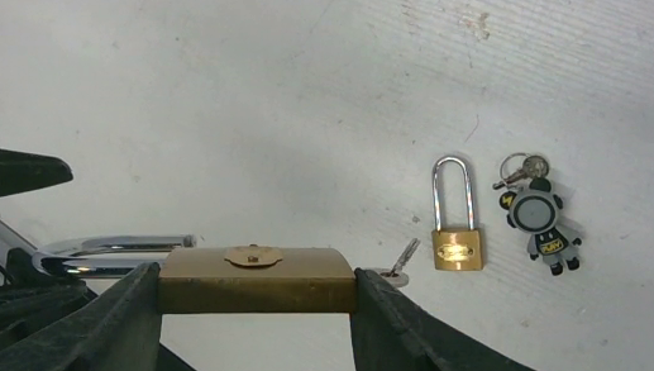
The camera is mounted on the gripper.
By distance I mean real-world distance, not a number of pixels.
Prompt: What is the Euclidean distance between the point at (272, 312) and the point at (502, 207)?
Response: 229 millimetres

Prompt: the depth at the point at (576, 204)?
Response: 338 millimetres

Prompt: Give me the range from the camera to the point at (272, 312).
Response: 143 millimetres

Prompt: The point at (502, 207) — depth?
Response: 339 millimetres

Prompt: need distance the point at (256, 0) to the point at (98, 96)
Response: 189 millimetres

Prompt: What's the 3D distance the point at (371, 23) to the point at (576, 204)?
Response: 171 millimetres

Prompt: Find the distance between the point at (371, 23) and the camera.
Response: 376 millimetres

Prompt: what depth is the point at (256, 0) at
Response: 410 millimetres

